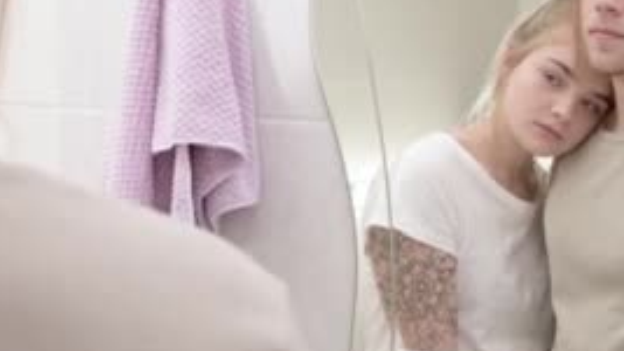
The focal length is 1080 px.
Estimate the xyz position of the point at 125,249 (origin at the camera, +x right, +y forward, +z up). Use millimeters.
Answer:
(-74, 433, -29)

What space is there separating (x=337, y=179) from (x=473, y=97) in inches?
8.1

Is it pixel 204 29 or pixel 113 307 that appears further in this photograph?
pixel 204 29

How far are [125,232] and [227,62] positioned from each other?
87 centimetres

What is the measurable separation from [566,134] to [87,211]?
788 mm

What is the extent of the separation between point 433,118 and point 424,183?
8 cm

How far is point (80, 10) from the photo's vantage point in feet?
4.85

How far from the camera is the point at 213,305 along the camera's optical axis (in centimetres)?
44

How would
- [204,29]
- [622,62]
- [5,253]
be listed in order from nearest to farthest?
[5,253] < [622,62] < [204,29]

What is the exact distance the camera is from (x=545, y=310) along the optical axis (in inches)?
45.9

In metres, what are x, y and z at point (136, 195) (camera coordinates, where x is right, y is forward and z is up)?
(-0.21, 1.34, -0.02)

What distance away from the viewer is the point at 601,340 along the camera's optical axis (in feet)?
3.71

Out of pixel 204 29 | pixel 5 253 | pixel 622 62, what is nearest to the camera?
pixel 5 253

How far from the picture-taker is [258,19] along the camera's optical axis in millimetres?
1340

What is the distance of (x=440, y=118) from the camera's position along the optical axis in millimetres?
1220

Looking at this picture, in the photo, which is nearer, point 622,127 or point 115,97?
point 622,127

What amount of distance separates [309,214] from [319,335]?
0.49 ft

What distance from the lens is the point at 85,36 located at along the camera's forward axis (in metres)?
1.48

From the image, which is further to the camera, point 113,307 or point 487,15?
point 487,15

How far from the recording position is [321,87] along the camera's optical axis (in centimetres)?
128

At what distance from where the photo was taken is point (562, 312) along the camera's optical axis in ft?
3.79

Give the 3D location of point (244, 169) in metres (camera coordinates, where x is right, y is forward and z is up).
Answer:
(-0.08, 1.31, 0.01)

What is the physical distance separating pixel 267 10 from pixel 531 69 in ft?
1.16
